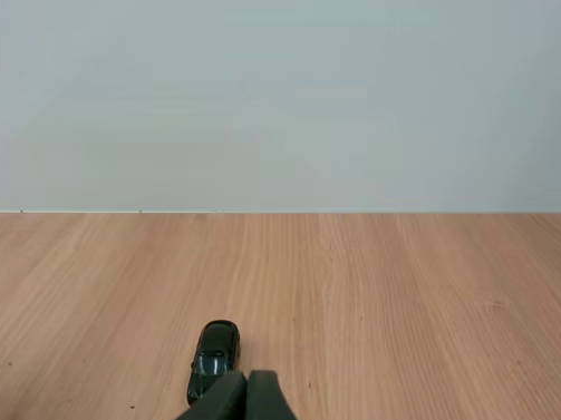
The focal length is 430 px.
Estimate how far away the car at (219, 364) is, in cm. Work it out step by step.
True span ≈ 2.8 cm
Opposite edges: (193, 359), (236, 367)
Span in the image = √((236 − 193)² + (367 − 359)²) = 44 px
Depth = focal length × true span / span in the image = 430 × 2.8 / 44 = 27.4 cm
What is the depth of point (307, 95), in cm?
41.8
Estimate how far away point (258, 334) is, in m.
0.32
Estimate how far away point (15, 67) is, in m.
0.40
